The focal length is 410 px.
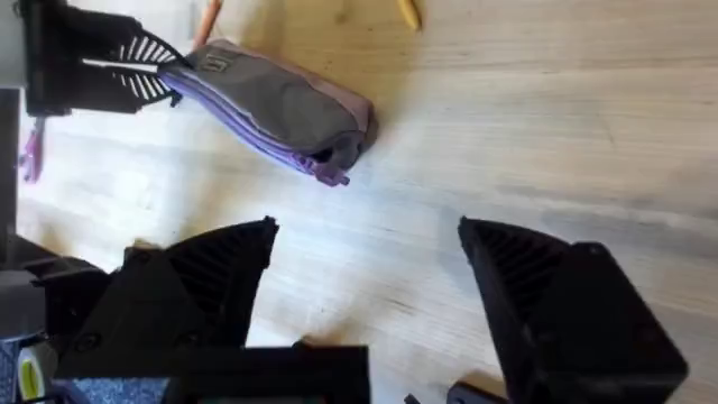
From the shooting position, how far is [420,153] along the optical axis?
344 mm

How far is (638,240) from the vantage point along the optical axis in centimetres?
26.1

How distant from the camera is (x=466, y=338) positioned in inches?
12.89

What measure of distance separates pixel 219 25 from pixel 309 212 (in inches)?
10.00

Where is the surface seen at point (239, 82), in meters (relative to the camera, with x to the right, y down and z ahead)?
(-0.102, -0.093, 0.336)

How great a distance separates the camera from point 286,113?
12.95 inches

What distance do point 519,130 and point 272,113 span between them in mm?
188

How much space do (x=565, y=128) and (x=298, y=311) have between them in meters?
0.30

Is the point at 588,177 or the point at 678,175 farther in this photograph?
the point at 588,177

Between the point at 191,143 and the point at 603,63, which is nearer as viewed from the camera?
the point at 603,63

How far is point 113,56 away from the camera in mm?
357

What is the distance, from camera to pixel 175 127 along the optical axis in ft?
1.76

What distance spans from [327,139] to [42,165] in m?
0.73

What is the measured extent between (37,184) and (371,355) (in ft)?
2.53

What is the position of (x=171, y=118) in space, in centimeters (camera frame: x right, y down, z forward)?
(-25.4, -10.3, 54.1)

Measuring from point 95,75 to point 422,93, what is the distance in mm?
281

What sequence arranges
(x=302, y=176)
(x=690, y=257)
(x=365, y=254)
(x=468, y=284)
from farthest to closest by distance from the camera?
1. (x=302, y=176)
2. (x=365, y=254)
3. (x=468, y=284)
4. (x=690, y=257)

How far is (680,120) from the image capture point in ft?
0.81

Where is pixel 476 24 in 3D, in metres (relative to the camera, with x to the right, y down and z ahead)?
(0.086, -0.132, 0.316)

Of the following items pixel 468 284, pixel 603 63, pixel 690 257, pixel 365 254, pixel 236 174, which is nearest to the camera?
pixel 690 257

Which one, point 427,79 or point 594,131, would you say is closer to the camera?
point 594,131

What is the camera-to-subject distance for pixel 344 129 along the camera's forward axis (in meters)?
0.33

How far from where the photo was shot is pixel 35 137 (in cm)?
77.6
